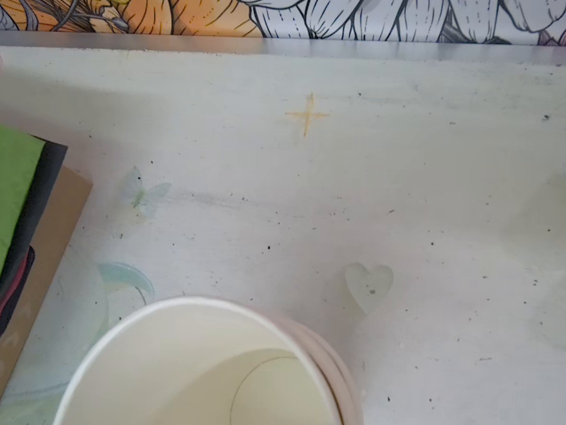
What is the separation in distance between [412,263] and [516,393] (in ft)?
0.328

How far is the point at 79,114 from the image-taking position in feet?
1.241

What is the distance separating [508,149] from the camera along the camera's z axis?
10.59 inches

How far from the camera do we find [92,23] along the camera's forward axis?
17.02 inches

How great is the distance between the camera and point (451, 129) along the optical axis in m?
0.285

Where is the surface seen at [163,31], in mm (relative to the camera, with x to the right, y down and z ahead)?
(-110, -157, 413)

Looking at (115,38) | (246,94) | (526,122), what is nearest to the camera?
(526,122)

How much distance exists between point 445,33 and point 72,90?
0.330 metres

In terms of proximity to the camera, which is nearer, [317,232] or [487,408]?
[487,408]

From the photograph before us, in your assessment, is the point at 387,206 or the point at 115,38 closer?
the point at 387,206

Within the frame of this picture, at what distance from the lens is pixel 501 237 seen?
0.814 feet

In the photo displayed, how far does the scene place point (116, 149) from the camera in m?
0.355

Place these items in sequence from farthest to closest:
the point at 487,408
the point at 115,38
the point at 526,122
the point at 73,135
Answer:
the point at 115,38
the point at 73,135
the point at 526,122
the point at 487,408

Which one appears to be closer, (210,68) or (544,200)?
(544,200)

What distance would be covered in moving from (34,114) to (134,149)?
0.368 ft

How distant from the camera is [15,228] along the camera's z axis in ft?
0.853

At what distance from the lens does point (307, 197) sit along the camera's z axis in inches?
11.61

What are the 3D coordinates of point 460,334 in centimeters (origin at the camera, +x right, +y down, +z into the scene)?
(11.6, 7.5, 23.2)

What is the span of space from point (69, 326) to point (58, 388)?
0.043 meters

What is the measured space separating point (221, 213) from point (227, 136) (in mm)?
63

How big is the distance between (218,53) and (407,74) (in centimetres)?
16.5

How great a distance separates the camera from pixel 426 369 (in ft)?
0.755

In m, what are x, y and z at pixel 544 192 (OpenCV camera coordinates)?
(0.180, -0.012, 0.252)
